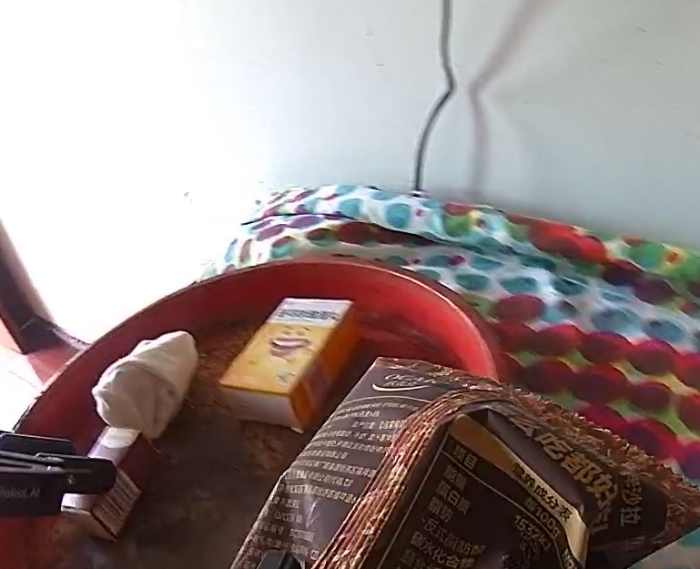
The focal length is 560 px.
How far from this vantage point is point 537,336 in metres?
0.336

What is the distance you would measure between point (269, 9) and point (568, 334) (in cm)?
43.4

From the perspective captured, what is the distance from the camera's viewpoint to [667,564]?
18.6 cm

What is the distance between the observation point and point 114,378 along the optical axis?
0.326m

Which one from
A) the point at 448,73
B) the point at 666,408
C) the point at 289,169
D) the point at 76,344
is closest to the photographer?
the point at 666,408

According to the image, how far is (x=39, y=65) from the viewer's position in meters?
0.898

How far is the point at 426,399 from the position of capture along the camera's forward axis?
0.439ft

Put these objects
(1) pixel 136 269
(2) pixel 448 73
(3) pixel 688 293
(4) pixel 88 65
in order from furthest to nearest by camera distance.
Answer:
(1) pixel 136 269 → (4) pixel 88 65 → (2) pixel 448 73 → (3) pixel 688 293

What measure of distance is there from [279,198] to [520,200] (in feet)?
0.794

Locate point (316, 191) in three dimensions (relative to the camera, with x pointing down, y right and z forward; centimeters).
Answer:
(-8.9, -3.3, 52.8)

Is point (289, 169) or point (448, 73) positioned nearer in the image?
point (448, 73)

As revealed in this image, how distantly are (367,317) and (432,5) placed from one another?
0.264 meters

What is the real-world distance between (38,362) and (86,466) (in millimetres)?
1924

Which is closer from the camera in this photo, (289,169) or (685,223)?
(685,223)

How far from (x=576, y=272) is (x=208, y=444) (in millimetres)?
281

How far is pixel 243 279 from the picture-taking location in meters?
0.422

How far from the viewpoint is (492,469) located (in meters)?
0.109

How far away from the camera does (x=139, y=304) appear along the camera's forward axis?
3.743 feet

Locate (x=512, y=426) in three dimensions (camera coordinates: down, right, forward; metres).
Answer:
(0.031, 0.036, 0.116)

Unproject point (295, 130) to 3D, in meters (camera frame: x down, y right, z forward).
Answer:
(-0.169, -0.062, 0.593)

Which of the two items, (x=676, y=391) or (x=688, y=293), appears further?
(x=688, y=293)

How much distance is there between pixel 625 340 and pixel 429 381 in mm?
225

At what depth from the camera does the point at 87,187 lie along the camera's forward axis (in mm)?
1008
